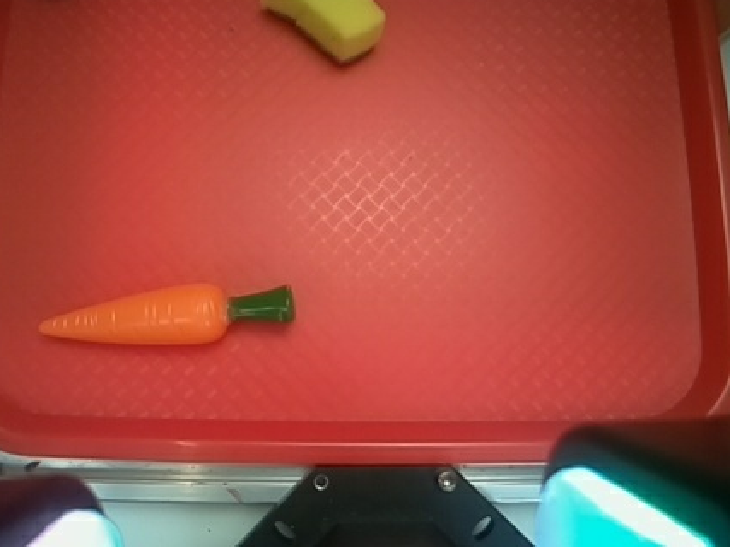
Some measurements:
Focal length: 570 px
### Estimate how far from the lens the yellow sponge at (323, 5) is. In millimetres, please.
Looks like 274 mm.

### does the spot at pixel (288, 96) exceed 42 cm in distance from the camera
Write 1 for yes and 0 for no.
0

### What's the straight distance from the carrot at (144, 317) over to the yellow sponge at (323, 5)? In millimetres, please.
That's roughly 172 mm.

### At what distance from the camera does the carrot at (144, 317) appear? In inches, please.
About 10.0 in.

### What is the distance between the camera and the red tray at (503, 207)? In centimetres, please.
Maybe 28.9 cm.

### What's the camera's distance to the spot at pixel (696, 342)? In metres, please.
0.288 m from the camera.

